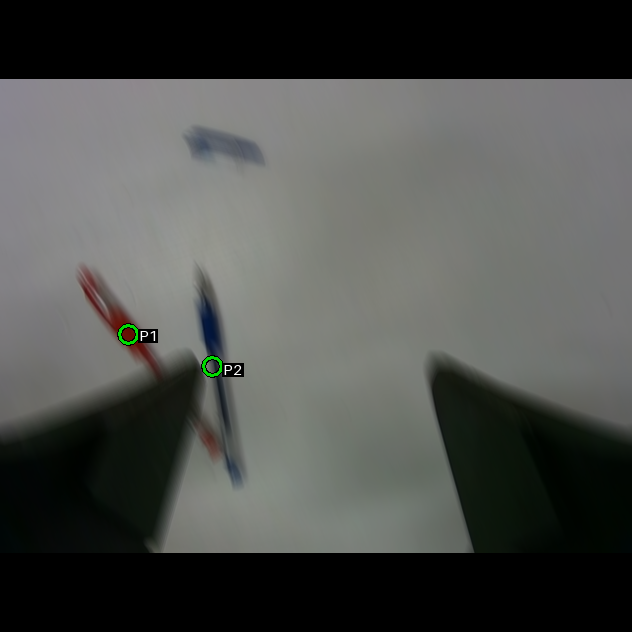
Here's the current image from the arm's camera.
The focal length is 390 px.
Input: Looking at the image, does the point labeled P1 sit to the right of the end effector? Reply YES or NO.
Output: NO
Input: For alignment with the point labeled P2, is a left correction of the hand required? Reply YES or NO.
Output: YES
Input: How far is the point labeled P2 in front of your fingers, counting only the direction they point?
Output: about 59mm
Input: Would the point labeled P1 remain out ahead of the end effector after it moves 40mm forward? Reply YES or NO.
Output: YES
